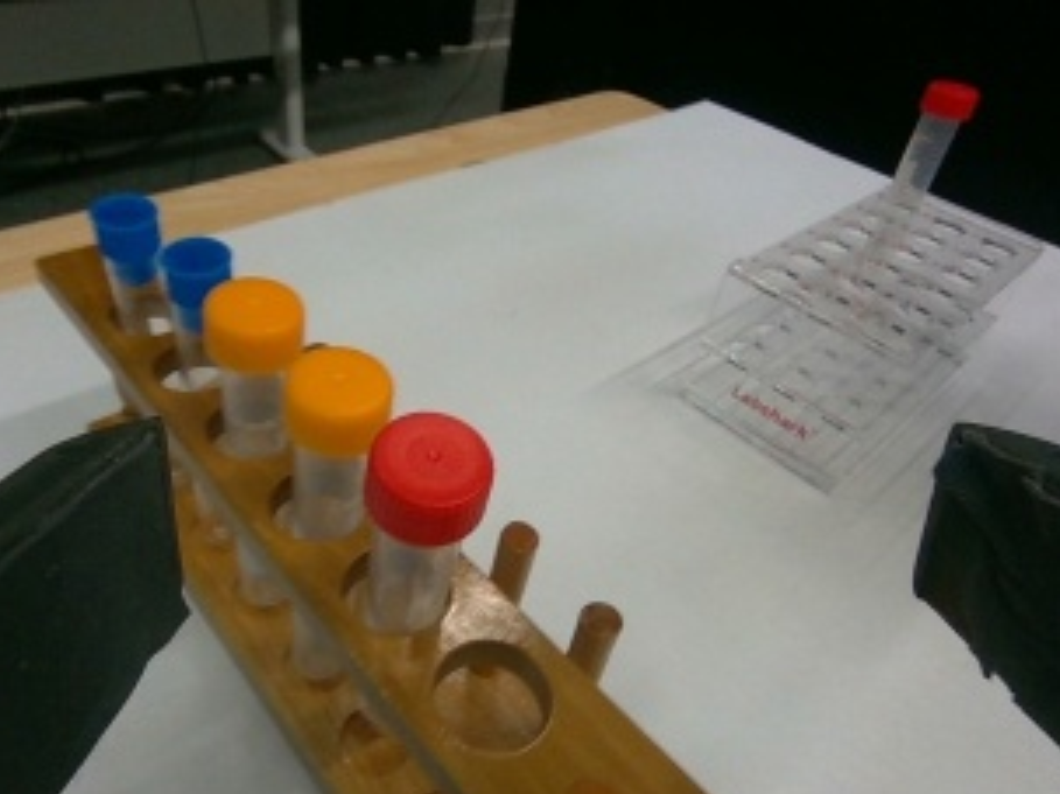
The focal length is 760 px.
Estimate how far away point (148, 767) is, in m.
0.211
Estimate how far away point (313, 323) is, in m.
0.370
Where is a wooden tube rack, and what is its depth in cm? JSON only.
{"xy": [498, 704], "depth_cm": 15.5}
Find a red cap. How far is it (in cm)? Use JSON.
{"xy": [432, 470], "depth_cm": 12.2}
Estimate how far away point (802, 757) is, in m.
0.232
